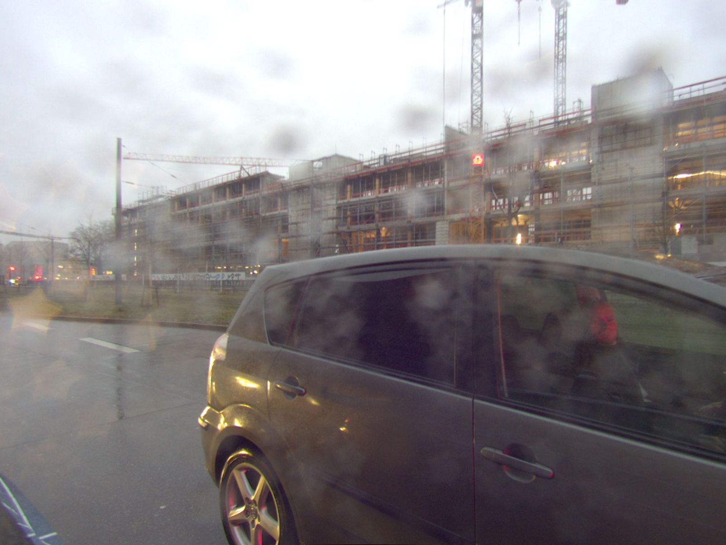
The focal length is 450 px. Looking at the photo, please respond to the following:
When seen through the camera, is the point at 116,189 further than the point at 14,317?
Yes

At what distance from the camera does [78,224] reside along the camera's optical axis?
30182 mm

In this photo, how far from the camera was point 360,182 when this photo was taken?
212ft

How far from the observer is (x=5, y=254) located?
169 ft

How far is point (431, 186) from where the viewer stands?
54997 millimetres

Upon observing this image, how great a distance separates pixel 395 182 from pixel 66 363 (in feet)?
196

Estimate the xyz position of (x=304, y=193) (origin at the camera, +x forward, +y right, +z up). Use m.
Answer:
(70.74, -9.02, 12.00)

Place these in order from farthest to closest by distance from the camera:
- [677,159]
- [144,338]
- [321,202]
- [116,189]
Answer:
[321,202] > [677,159] > [116,189] > [144,338]

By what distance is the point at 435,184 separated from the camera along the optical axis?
2573 inches

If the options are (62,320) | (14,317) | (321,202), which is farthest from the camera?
(321,202)

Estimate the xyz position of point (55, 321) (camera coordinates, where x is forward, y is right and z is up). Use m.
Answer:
(15.69, -10.54, -1.63)

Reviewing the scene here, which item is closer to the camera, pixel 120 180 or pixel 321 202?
pixel 120 180

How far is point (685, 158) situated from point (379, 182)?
1354 inches

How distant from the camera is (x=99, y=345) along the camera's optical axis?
997cm

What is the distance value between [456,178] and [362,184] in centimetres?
1725

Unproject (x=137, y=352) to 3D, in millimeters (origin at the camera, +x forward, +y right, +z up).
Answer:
(8934, -4407, -1524)

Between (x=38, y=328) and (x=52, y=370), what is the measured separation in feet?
26.5

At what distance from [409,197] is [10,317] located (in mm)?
45030

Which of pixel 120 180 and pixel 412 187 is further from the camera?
pixel 412 187

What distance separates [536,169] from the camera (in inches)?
406

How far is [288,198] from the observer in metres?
77.4

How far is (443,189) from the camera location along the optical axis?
2107 inches

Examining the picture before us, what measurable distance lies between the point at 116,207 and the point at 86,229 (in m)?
4.43
